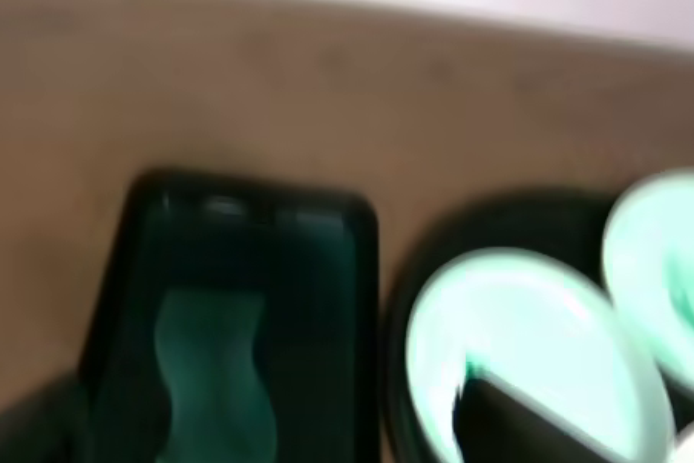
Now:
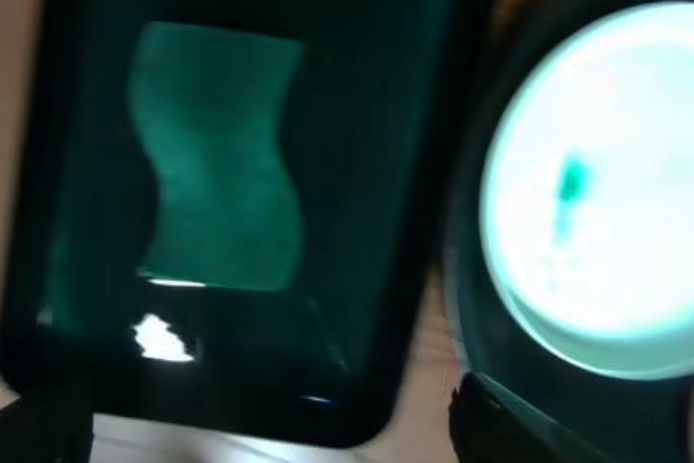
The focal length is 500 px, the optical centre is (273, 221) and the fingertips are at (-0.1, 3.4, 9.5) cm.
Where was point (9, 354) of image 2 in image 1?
out of view
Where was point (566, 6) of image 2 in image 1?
[427, 261]
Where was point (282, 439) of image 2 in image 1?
out of view
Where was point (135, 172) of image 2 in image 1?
[154, 394]
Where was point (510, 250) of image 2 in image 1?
[445, 436]
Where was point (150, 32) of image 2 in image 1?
[168, 295]
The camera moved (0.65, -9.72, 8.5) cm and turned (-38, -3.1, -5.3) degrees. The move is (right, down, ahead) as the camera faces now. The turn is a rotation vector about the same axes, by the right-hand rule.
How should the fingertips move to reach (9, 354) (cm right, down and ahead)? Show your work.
Match in image 1: out of view, so can't triangulate
Depth by eye ≈ 22.9 cm
Right of the camera ≈ -12.2 cm
Down from the camera ≈ 6.2 cm
Offset = (right, down, depth) - fingertips = (-12.2, 6.2, 22.9) - (-0.1, 3.4, 9.5) = (-12.1, 2.8, 13.4) cm
Is that point where the fingertips would close? no
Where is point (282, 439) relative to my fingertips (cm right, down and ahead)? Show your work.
Match in image 1: out of view, so can't triangulate
Depth by eye ≈ 25.6 cm
Right of the camera = (x - centre x) * depth / focal length = (282 - 273) * 25.6 / 500 = 0.5 cm
Down from the camera = (y - centre y) * depth / focal length = (439 - 221) * 25.6 / 500 = 11.2 cm
Offset = (right, down, depth) - fingertips = (0.5, 11.2, 25.6) - (-0.1, 3.4, 9.5) = (0.6, 7.8, 16.1) cm
Is that point where the fingertips would close? no
